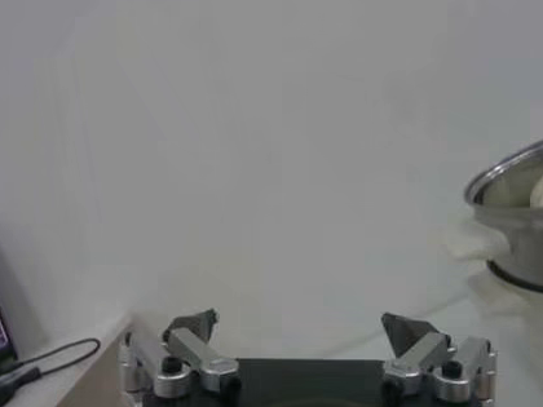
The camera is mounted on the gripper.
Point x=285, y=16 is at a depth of 0.635 meters.
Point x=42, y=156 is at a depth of 0.674 meters.
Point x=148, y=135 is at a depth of 0.663 meters.
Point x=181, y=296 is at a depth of 0.689 meters.
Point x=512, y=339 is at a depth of 0.517 meters.
